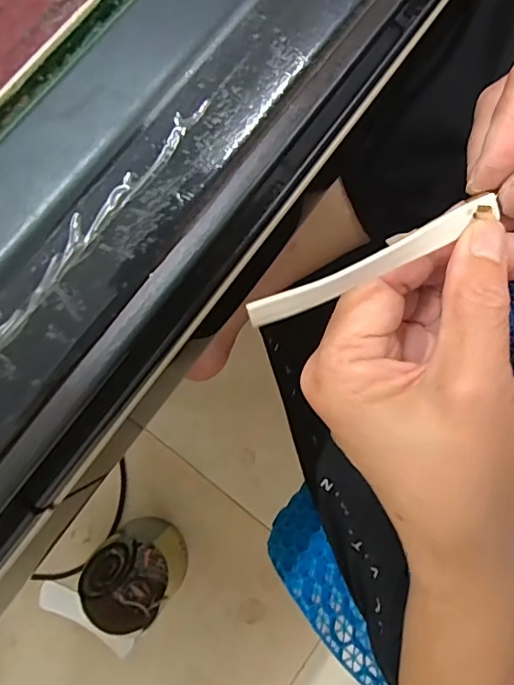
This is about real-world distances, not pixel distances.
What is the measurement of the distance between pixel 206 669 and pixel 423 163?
2.788 feet

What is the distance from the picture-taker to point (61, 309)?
6.82 inches

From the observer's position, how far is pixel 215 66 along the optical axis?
0.562 feet

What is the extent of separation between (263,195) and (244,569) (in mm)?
814

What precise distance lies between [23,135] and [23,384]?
0.08m

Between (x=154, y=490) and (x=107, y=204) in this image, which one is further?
(x=154, y=490)

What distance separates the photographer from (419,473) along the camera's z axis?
0.513 ft

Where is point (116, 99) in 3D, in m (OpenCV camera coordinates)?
(-0.048, -0.086, 0.172)

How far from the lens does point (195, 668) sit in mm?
869

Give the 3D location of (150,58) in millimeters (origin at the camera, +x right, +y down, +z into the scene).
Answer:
(-37, -102, 172)

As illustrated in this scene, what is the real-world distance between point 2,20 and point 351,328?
16.5 cm

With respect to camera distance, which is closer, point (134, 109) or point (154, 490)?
point (134, 109)

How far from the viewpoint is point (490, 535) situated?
0.15 meters

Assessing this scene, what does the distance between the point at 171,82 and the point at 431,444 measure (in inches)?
5.87

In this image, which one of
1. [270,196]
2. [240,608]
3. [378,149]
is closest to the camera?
[270,196]

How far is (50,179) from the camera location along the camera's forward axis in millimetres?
173

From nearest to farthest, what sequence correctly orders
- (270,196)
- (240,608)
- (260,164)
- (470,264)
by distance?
(470,264)
(260,164)
(270,196)
(240,608)

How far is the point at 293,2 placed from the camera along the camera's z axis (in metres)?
0.17

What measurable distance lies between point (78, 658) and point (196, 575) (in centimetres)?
20.7

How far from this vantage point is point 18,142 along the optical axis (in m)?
0.17

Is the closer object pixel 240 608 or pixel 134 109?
pixel 134 109

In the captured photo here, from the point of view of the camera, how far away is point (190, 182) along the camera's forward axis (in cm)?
17.6

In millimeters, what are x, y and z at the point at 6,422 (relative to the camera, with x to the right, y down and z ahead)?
(-78, 23, 176)
